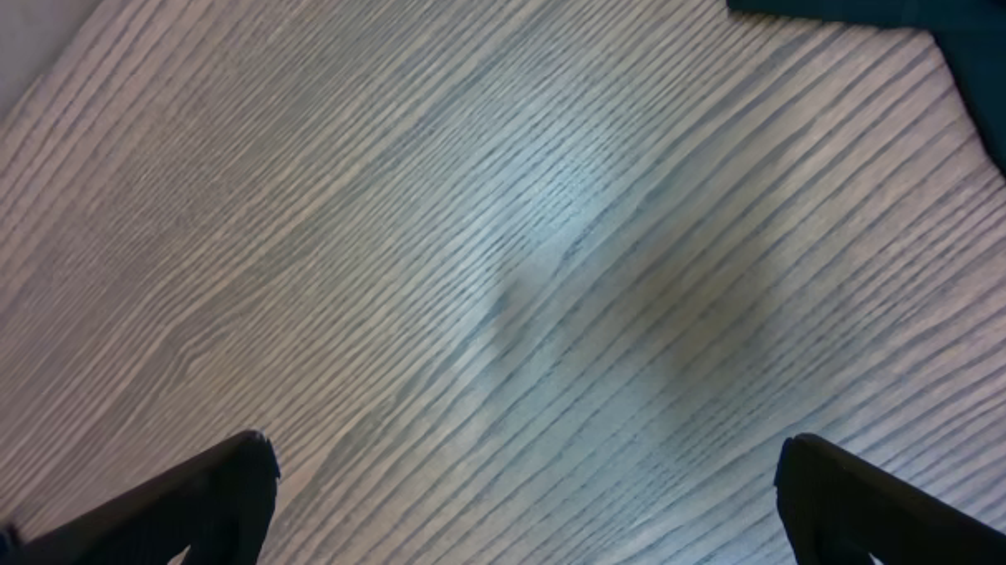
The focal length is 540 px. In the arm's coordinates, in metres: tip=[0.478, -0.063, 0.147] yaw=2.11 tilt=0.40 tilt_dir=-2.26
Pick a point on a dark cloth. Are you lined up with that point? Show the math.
Dark cloth: at (988, 9)
Going straight down, the gripper lands at: (574, 322)
Offset right in the picture ≈ 0.160 m
Offset up in the picture ≈ 0.129 m
Picture right, in the arm's axes = (cos(yaw), sin(yaw)) = (cos(2.11), sin(2.11)) = (-0.513, 0.858)
Picture up, in the arm's axes = (-sin(yaw), cos(yaw)) = (-0.858, -0.513)
Move = offset right × picture right + offset up × picture up = 0.160 × (-0.513, 0.858) + 0.129 × (-0.858, -0.513) = (-0.193, 0.071) m
Goal = tip + move = (0.478, -0.063) + (-0.193, 0.071) = (0.285, 0.008) m
Length of the move = √((-0.193)² + 0.071²) = 0.206 m
Lined up (within 0.02 m)? 0.206 ≥ 0.02, so no
